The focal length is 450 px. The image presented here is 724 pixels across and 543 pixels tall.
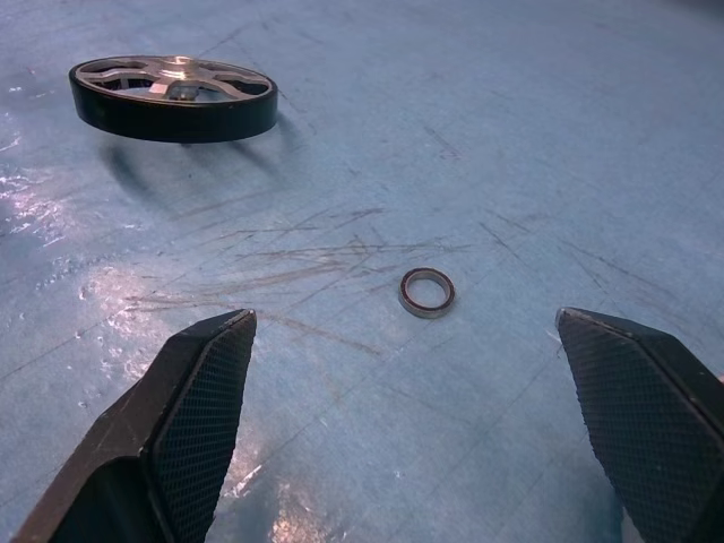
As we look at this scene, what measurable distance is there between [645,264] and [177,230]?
196 millimetres

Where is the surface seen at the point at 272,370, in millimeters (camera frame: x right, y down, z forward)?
(-27, 32, 145)

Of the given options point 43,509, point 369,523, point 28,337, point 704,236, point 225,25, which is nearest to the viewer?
point 43,509

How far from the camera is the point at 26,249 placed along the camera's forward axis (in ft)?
0.56

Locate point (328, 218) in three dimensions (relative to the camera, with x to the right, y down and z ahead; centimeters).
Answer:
(-1.1, -2.2, 18.9)

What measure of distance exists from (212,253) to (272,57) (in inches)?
6.08

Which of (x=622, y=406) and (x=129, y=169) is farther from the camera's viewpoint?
(x=129, y=169)

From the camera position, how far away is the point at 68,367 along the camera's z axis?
0.14 meters

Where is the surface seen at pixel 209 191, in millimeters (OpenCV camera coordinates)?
(-64, -35, 196)

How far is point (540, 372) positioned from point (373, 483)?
0.07 metres

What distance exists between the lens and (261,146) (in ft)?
0.71

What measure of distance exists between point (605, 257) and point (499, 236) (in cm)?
4.5

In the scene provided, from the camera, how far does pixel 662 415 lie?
0.225 ft

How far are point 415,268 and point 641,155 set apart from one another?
154 millimetres

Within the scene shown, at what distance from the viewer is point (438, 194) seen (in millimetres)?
204

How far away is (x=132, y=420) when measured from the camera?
63mm

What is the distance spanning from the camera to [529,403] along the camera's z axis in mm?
146

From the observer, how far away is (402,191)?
0.20 meters

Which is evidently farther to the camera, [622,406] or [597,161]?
[597,161]

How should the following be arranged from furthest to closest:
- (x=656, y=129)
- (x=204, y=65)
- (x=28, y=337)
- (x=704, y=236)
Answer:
(x=656, y=129), (x=204, y=65), (x=704, y=236), (x=28, y=337)

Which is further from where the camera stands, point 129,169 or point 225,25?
point 225,25

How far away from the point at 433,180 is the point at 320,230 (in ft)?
0.20

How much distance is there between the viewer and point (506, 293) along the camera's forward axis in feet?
0.56
